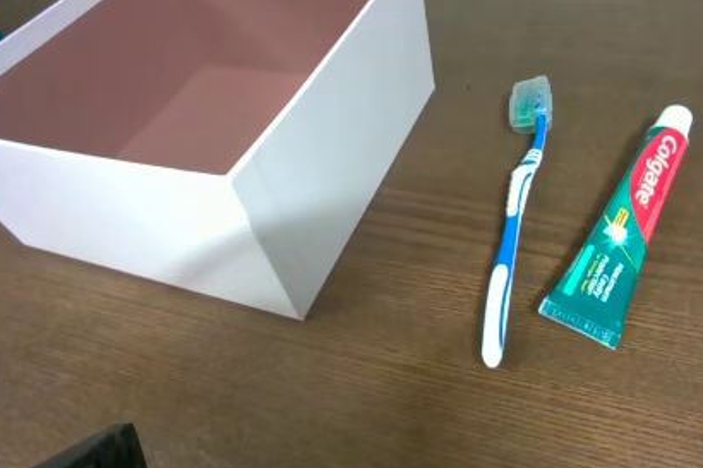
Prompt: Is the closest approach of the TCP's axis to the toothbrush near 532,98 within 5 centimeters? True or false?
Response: false

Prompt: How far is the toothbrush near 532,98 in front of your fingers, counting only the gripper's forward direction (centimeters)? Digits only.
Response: 26.2

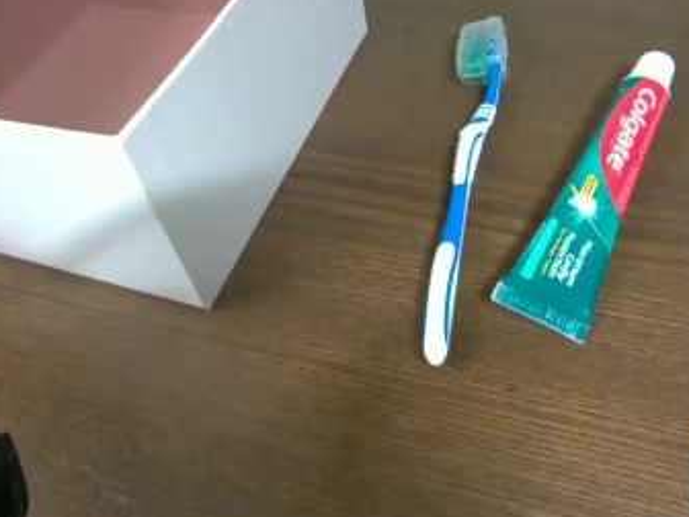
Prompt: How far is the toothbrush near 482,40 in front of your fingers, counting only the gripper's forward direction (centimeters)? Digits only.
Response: 26.4

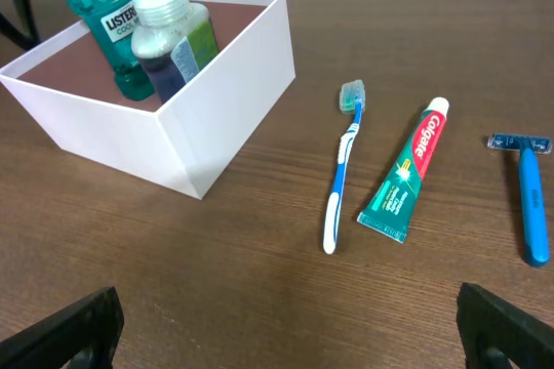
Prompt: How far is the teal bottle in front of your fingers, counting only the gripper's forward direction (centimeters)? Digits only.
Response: 28.9

